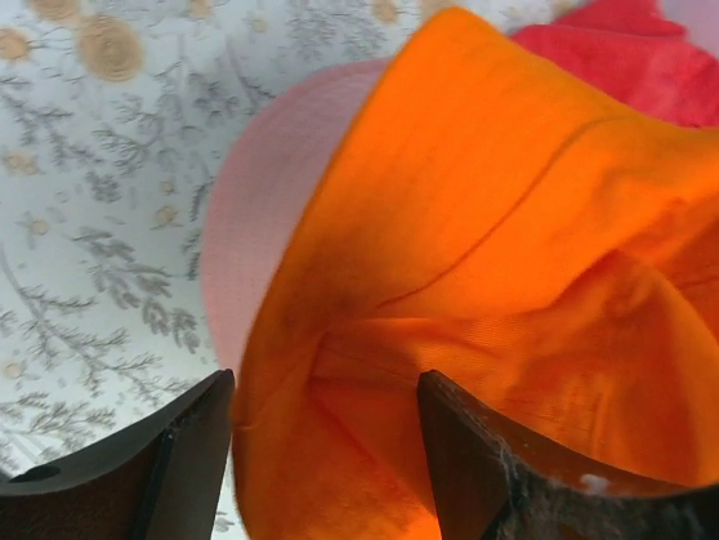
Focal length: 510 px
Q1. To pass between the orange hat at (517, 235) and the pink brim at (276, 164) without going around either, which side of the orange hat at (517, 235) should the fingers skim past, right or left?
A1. left

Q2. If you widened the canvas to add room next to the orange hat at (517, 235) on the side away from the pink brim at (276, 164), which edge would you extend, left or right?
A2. right

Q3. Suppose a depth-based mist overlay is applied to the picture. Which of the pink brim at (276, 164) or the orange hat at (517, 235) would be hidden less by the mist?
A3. the orange hat

